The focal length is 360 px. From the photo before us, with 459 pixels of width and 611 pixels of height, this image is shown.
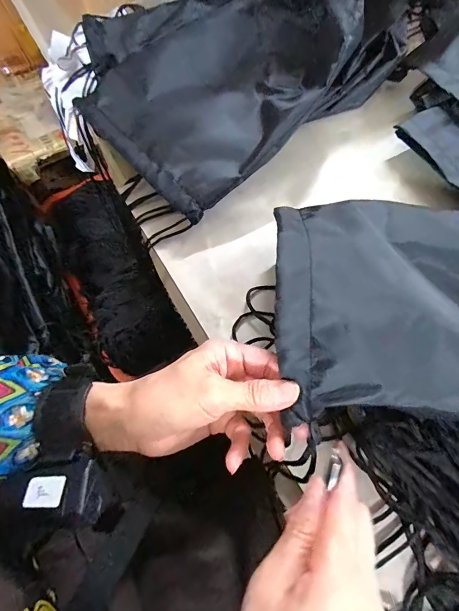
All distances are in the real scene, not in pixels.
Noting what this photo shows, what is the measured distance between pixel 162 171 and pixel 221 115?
118 millimetres

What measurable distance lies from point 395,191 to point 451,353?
29.2 cm

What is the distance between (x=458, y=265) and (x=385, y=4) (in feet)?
1.35

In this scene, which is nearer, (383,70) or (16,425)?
(16,425)

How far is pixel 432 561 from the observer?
30.1 centimetres

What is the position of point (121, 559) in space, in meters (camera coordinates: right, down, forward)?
(-0.112, 0.264, 0.410)

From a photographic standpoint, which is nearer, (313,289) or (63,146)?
(313,289)

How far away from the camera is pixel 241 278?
40.1 cm

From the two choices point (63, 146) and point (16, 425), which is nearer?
point (16, 425)

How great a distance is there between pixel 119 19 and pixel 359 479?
26.34 inches

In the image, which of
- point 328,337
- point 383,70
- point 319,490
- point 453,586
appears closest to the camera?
point 319,490

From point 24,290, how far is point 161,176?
21.35 inches

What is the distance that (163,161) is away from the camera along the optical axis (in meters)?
0.43

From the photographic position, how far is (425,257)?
33.1 centimetres

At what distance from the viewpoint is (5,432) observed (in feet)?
0.83

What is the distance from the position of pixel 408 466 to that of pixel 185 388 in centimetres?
21.1

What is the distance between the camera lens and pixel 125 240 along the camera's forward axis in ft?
2.94

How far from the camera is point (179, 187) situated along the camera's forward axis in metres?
0.42

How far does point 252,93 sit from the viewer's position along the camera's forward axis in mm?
490

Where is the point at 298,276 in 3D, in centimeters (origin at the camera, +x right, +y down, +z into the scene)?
(4.9, -2.2, 24.9)

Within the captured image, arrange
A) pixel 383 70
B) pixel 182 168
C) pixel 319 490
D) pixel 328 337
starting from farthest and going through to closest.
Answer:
pixel 383 70, pixel 182 168, pixel 328 337, pixel 319 490

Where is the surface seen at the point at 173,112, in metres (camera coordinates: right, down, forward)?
(-0.075, -0.260, 0.458)

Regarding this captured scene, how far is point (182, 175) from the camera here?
42.4 cm
